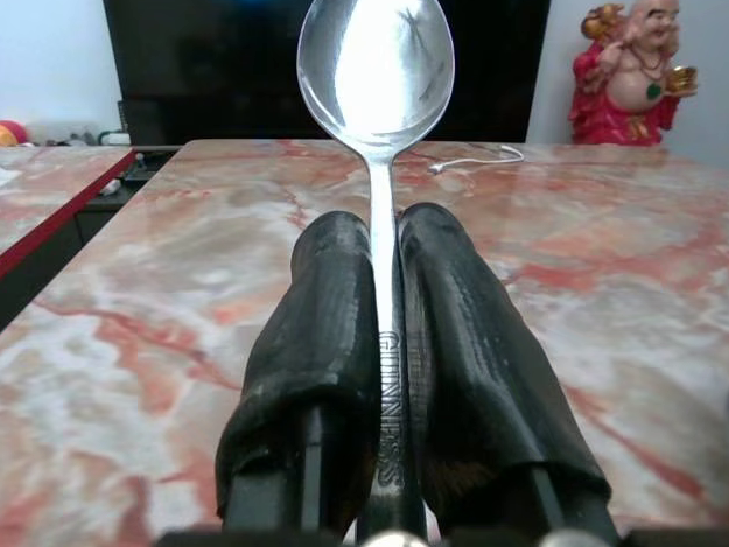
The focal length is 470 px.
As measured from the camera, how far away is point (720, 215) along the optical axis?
1.909 ft

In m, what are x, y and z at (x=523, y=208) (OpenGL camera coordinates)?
(0.191, 0.080, -0.572)

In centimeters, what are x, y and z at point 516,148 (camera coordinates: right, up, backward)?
(28.0, 23.2, -87.2)

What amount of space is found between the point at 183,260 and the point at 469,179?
0.423m

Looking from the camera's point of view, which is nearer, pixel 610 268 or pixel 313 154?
pixel 610 268

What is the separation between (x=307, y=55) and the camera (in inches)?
4.72

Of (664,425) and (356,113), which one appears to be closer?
(356,113)

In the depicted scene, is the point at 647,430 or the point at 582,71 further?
the point at 582,71

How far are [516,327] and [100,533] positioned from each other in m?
0.211

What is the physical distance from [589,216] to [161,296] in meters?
0.475

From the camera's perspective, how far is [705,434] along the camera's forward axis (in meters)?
0.261

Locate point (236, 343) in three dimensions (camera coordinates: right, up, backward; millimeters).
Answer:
(-87, -47, -313)

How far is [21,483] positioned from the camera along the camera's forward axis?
21.7cm

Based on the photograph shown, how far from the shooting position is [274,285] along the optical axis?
1.256 ft

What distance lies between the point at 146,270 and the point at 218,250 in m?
0.066

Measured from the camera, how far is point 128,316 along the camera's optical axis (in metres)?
0.336

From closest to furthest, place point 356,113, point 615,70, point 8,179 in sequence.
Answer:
point 356,113 → point 8,179 → point 615,70

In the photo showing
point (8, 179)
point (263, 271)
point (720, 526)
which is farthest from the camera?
point (8, 179)

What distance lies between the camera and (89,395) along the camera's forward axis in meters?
0.266

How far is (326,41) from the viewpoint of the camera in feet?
0.395

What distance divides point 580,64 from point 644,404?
49.66 inches

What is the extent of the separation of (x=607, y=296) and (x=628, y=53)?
1170 mm

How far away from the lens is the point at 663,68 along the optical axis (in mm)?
1269
